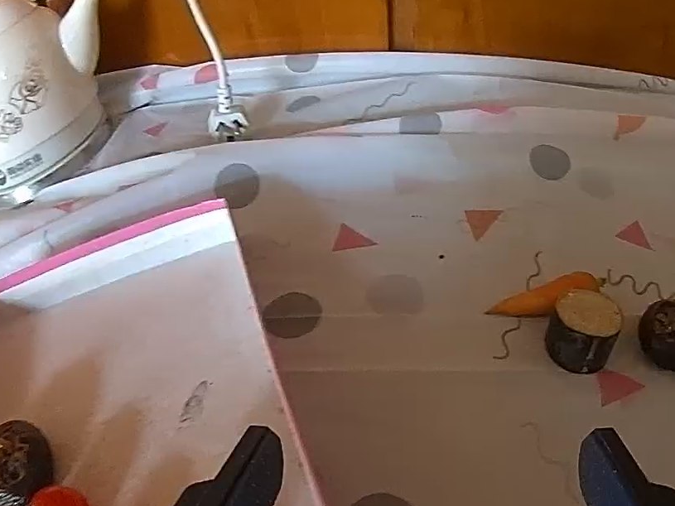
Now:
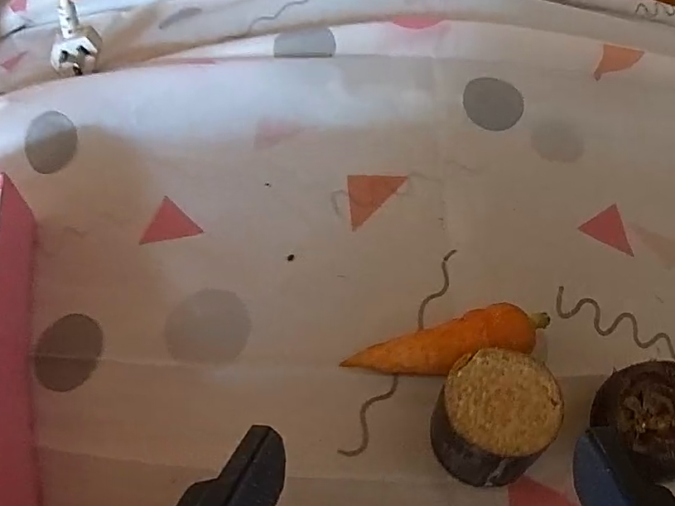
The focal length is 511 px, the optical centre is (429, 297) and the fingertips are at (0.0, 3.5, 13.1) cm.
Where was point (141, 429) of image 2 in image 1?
[362, 353]
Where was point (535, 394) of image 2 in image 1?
[606, 309]
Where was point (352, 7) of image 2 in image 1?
[437, 99]
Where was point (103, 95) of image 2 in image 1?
[276, 154]
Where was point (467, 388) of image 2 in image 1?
[568, 307]
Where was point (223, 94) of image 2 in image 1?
[368, 157]
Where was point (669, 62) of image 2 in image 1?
[666, 122]
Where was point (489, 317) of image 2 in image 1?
[571, 278]
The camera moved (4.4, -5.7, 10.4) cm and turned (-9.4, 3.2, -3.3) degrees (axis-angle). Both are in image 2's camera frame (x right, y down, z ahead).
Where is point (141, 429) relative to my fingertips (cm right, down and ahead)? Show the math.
In image 1: (362, 353)
Lens distortion: too large to triangulate
Estimated depth ≈ 14.0 cm
Right of the camera ≈ -9.2 cm
Down from the camera ≈ 4.2 cm
From the fingertips = (right, down, depth) - fingertips = (-9.2, 4.2, 14.0) - (0.0, 3.5, 13.1) = (-9.2, 0.7, 0.9) cm
Between the fingers? no
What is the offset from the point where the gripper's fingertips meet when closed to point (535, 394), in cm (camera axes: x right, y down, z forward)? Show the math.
In image 1: (606, 309)
Lens distortion: small
Corrected for the turn = (606, 309) rotated by (9.4, -3.2, 3.3) degrees = (577, 235)
Disparity in y = 235 - 394 = -159 px
Pixels from centre = 235 - 297 = -62 px
Depth = (focal length · move down - pixels from centre · move ahead) / disparity = (511 · (-5.7) - (-62) · 10.4) / (-159) = (-2912.7 - (-644.8)) / (-159) = -2267.9 / (-159) = 14.3 cm
Right of the camera = (x - centre x) · depth / focal length = (535 - 429) · 14.3 / 511 = 3.0 cm
Down from the camera = (y - centre y) · depth / focal length = (394 - 297) · 14.3 / 511 = 2.7 cm
From the fingertips = (right, down, depth) - fingertips = (3.0, 2.7, 14.3) - (0.0, 3.5, 13.1) = (3.0, -0.8, 1.2) cm
Between the fingers? maybe
